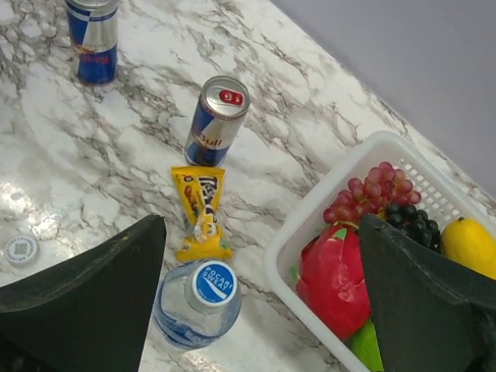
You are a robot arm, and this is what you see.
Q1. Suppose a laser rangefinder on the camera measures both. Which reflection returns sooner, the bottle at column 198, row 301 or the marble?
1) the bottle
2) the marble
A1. 1) the bottle

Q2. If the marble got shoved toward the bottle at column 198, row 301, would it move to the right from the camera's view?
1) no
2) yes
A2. 2) yes

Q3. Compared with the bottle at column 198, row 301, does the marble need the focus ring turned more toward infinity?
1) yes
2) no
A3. 1) yes

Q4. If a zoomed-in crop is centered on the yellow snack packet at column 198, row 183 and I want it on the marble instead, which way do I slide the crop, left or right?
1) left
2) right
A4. 1) left

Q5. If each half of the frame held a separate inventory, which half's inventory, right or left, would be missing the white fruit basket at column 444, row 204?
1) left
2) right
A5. 1) left

